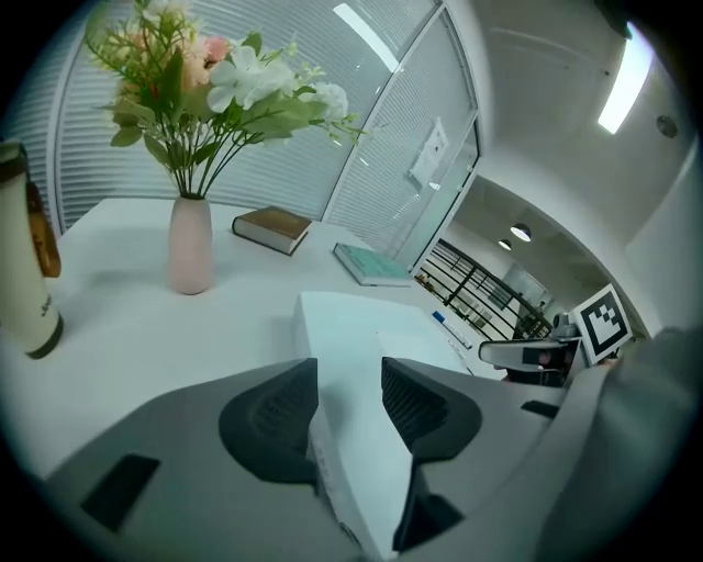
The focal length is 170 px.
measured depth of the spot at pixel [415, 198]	131.1 cm
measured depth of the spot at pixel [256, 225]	35.4 cm
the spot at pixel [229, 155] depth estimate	39.9 cm
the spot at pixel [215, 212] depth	40.8 cm
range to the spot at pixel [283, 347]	19.4 cm
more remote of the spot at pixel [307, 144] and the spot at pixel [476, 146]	The spot at pixel [476, 146]
